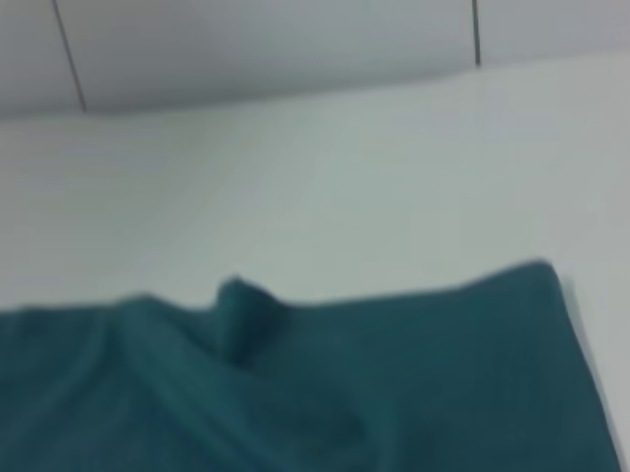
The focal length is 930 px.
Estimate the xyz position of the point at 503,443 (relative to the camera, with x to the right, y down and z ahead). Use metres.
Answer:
(0.079, 0.087, 0.396)

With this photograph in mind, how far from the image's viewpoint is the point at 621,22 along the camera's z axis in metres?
0.81

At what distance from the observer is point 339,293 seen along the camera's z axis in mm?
536

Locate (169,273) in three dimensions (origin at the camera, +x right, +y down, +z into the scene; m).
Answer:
(-0.093, 0.024, 0.595)

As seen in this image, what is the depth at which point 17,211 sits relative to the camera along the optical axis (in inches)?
29.05

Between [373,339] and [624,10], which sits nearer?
[373,339]

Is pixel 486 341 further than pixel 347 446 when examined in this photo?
Yes

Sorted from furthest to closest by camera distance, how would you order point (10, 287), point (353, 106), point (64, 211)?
point (353, 106)
point (64, 211)
point (10, 287)

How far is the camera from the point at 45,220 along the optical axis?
2.335ft

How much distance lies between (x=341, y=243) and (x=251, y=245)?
0.201 ft

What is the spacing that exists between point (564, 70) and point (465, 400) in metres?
0.46

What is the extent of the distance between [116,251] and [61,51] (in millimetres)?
359

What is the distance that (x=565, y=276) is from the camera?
511 millimetres

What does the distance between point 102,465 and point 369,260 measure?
0.696ft

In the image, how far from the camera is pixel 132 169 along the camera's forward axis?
2.557 ft

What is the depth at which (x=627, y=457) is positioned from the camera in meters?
0.38

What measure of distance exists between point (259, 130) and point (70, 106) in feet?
0.80

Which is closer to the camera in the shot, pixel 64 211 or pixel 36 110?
pixel 64 211

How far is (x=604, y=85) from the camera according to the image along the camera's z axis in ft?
2.51

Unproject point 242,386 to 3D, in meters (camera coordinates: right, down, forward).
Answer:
(-0.035, 0.073, 0.452)

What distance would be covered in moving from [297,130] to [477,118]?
149 millimetres

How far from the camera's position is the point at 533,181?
0.63 m

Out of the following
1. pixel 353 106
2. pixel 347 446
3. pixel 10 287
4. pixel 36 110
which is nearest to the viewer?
pixel 347 446
